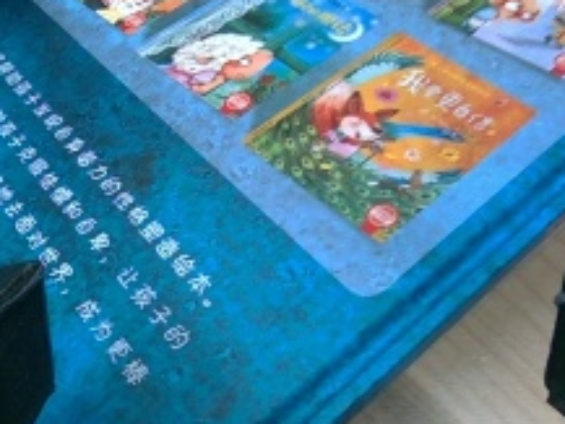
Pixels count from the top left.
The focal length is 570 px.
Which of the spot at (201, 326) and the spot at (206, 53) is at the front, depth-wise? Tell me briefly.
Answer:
The spot at (201, 326), it seems.
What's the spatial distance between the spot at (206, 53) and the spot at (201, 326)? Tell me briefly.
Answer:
roughly 77 mm
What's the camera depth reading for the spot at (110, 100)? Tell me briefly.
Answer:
About 144 mm.
